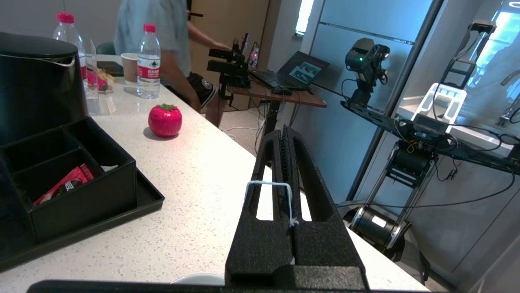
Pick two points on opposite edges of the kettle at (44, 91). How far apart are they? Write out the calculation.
Real size: about 15.4 cm
Edges: (44, 38), (44, 130)
Size in the image = 130 - 38 = 92 px
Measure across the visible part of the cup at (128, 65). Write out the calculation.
Real size: about 9.1 cm
Edges: (128, 53), (128, 81)
Size in the image = 81 - 53 = 28 px
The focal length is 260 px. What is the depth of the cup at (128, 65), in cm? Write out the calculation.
Distance = focal length * real size / size in the image = 260 * 9.1 / 28 = 84.5 cm
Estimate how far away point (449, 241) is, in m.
1.242
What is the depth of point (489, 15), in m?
1.329
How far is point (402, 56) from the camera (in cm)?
128.2
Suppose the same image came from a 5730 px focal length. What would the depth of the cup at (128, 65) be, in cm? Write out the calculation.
Distance = focal length * real size / size in the image = 5730 * 9.1 / 28 = 1862.2 cm
